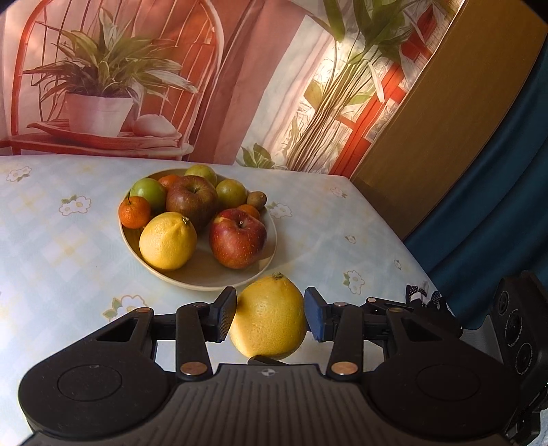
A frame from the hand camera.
Query: Point (334, 357) and point (394, 155): which is further from the camera?
Result: Point (394, 155).
Query: which of point (353, 301) and point (396, 313) does the camera see from farther away
Result: Point (353, 301).
Query: What is the direct line distance between point (394, 155) and point (353, 301)? Say it as you would aloud.
Result: Fifty-five centimetres.
Query: Calculate the distance from point (396, 313) to point (195, 145). Say it as you would aloud.
Result: Fifty-two centimetres.
Query: Am I right that point (195, 145) is closer to the camera than point (288, 24), or not? Yes or no?
Result: No.
Query: Estimate the distance between the camera and point (385, 269). Say it as you would aloud.
Result: Forty-two centimetres.
Query: In three-dimensional space, how far apart are point (385, 269) and point (288, 24)? Say it as you would aloud.
Result: Forty-nine centimetres.
